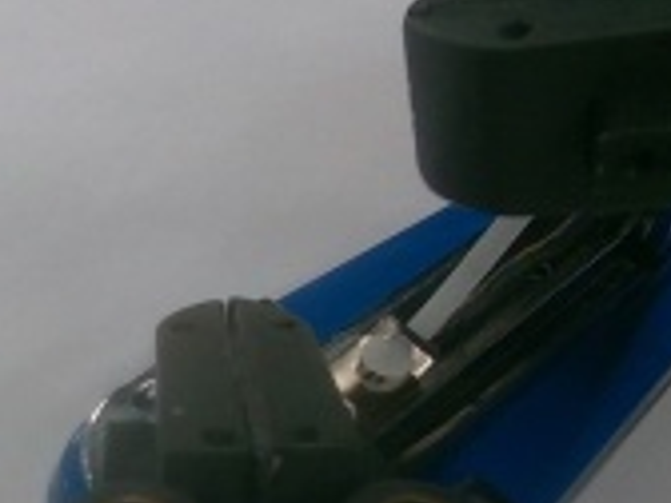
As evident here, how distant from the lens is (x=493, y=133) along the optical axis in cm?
9.4

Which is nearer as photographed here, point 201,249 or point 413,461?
point 413,461

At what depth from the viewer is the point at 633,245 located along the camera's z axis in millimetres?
164

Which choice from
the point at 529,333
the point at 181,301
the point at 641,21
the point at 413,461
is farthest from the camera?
the point at 181,301

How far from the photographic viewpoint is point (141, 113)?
19.9cm

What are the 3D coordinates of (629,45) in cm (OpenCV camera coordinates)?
(2.6, -1.8, 8.8)

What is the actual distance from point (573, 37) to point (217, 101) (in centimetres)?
13.1

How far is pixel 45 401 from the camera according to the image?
0.458ft

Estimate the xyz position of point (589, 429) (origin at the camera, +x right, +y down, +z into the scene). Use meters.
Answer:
(0.040, 0.029, 0.151)

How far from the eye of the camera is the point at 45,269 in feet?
0.524

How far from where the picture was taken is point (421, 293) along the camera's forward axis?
0.452 ft

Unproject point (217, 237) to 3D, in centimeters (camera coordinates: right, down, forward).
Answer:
(-2.4, -0.3, 17.7)

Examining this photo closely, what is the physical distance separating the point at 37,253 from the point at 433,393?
8.6 centimetres

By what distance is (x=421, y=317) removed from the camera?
127 millimetres

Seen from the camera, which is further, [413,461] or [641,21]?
[413,461]

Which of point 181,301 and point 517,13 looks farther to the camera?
point 181,301

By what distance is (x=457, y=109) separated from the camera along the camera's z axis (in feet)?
0.308

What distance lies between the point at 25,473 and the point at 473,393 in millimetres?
69

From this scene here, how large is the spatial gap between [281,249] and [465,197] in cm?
8.4

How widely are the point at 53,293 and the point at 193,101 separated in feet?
0.225

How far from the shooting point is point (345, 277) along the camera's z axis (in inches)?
6.30

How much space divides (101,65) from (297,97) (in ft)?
0.158

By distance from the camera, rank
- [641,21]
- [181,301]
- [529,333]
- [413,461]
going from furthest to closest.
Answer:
[181,301], [529,333], [413,461], [641,21]
